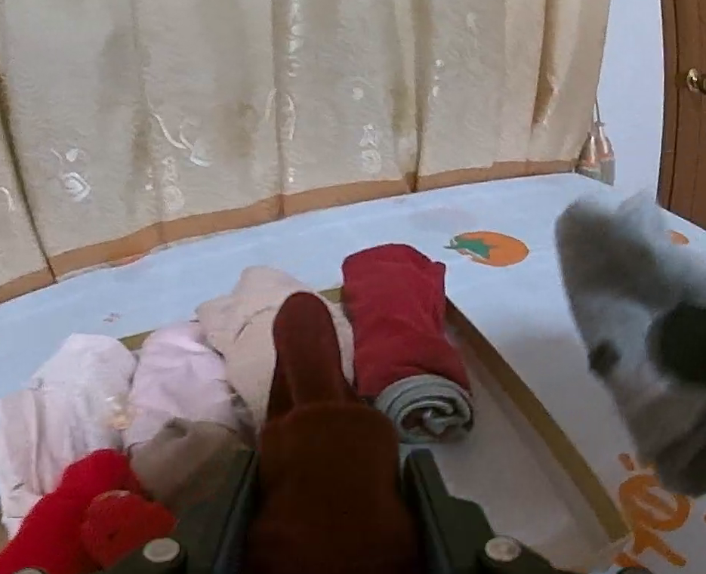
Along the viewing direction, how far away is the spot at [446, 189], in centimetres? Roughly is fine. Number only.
65
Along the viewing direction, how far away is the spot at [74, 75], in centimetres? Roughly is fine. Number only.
42
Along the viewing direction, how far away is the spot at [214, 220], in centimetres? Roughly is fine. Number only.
57
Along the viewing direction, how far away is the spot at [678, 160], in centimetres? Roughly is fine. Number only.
86
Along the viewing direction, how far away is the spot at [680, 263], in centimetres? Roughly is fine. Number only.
9
